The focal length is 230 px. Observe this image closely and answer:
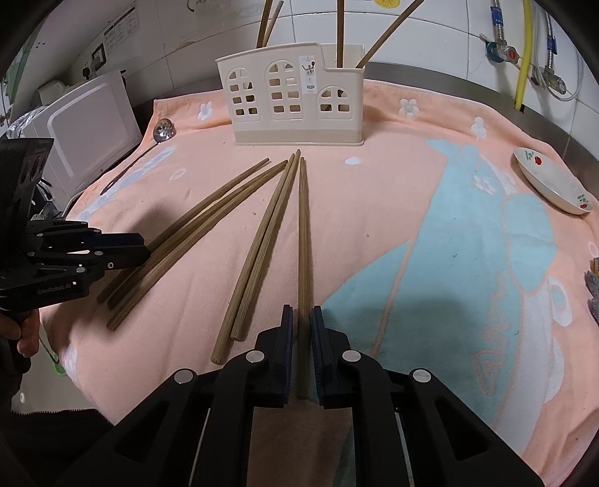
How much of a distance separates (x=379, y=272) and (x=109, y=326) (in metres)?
0.207

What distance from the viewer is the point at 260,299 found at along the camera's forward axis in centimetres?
14.1

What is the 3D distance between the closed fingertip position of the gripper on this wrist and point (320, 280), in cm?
2.9

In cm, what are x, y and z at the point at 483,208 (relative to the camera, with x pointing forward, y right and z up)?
(17.8, 19.0, 4.8)

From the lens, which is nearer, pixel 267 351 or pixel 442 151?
pixel 267 351

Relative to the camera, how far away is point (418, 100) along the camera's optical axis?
0.299 m

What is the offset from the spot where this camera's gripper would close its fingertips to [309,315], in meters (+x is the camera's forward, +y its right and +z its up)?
(0.000, 0.005, 0.002)

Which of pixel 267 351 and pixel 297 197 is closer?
pixel 267 351

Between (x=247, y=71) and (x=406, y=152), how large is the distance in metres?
0.234

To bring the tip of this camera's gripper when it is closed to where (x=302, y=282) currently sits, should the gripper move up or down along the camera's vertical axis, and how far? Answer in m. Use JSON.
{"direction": "up", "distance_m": 0.020}

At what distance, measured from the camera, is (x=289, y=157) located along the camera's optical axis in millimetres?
264

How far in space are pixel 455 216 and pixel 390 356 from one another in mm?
144

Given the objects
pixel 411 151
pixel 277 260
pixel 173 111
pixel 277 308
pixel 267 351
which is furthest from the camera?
pixel 173 111

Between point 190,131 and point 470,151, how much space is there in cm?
56.0

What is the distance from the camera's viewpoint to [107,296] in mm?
151

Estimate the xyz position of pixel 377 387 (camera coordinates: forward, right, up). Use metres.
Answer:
(0.061, 0.025, -0.042)

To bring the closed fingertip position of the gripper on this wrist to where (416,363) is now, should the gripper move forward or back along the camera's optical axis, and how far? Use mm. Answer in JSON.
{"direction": "back", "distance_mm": 26}

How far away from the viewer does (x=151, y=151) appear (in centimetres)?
40.2

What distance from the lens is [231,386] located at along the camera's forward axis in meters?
0.063

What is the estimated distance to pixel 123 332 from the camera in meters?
0.128

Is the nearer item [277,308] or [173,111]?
[277,308]

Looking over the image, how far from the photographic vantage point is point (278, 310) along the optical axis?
0.134m

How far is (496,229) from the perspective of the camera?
157mm

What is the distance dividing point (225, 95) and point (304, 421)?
1.200 feet

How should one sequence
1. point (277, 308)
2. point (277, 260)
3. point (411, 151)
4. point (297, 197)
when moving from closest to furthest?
point (277, 308) < point (277, 260) < point (297, 197) < point (411, 151)

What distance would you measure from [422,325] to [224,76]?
35.4 centimetres

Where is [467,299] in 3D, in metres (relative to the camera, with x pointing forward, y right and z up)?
(0.121, 0.111, -0.030)
